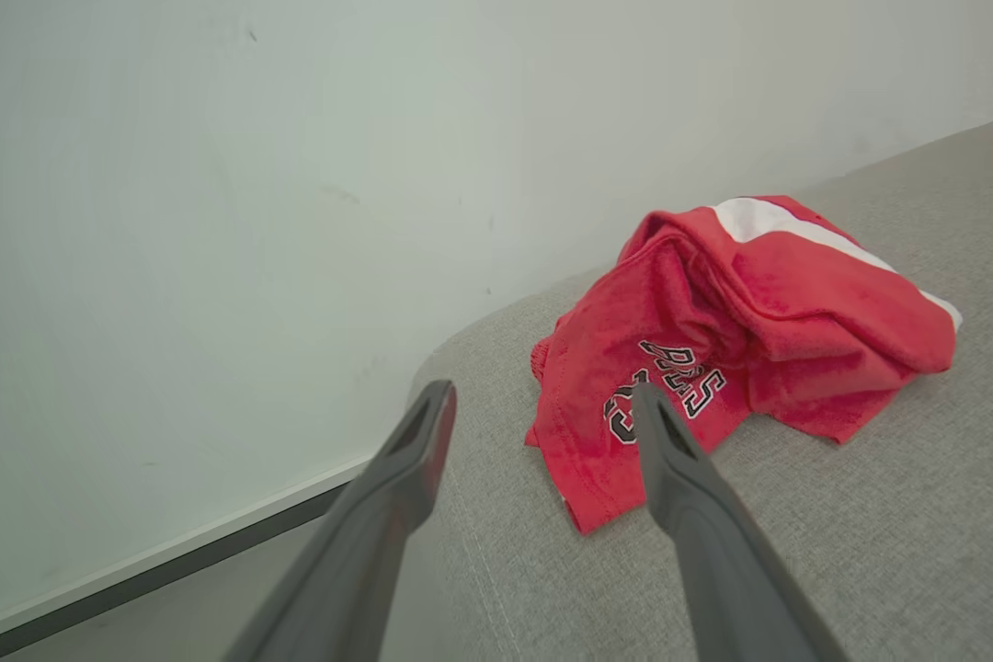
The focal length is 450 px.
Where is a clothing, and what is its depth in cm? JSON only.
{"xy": [745, 311], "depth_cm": 16.7}
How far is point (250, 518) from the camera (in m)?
0.63
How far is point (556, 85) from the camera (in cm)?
53.9
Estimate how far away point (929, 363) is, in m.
0.18
